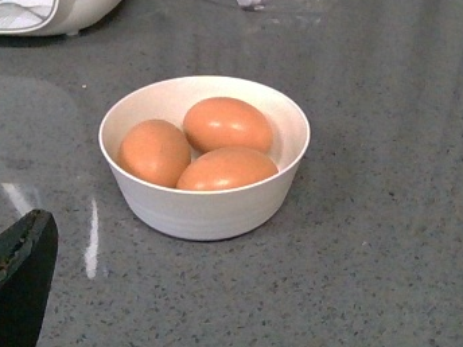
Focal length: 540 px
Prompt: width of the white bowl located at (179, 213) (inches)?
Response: Roughly 4.3 inches.

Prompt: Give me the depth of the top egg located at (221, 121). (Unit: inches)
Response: Looks like 12.8 inches.

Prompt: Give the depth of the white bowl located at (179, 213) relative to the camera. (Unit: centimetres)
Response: Around 27.2 centimetres.

